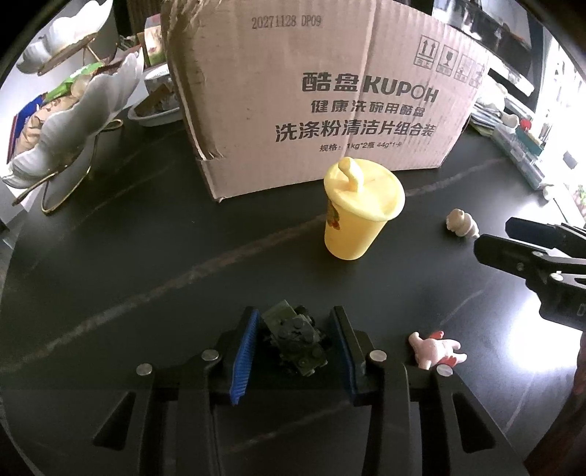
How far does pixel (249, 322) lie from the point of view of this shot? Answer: Around 10.4 centimeters.
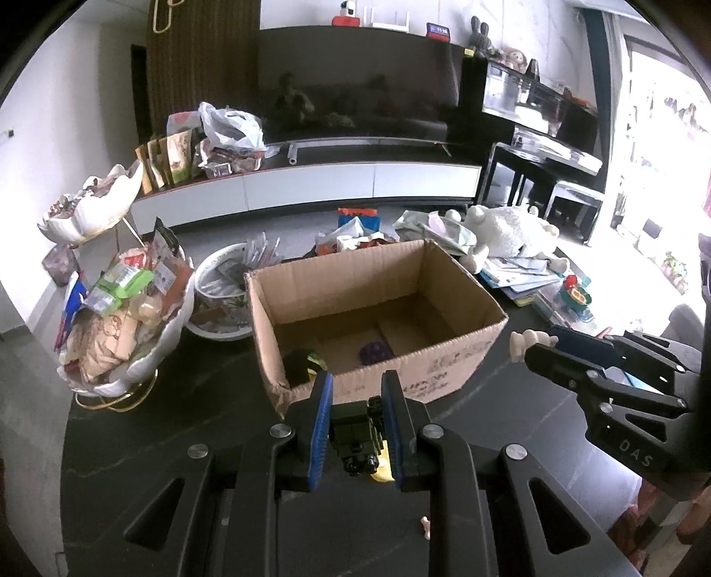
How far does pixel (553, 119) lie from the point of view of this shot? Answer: Around 130.7 centimeters.
